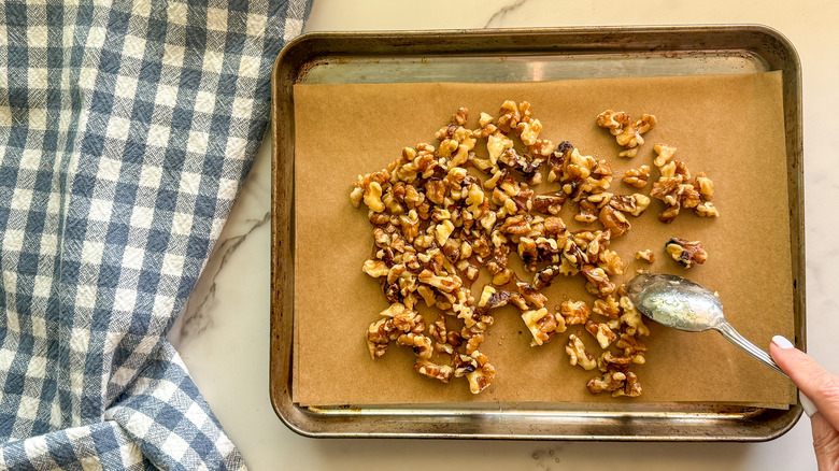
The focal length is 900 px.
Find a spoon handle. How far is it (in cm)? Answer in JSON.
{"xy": [763, 358], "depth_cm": 52.2}
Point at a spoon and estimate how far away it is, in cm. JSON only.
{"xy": [693, 314], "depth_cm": 53.9}
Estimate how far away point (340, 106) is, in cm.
57.7
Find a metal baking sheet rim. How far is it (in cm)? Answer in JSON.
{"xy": [510, 412], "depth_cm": 57.3}
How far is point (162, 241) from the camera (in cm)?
58.1
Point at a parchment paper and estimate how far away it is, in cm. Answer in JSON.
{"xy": [568, 111], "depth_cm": 57.2}
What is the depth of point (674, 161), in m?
0.56
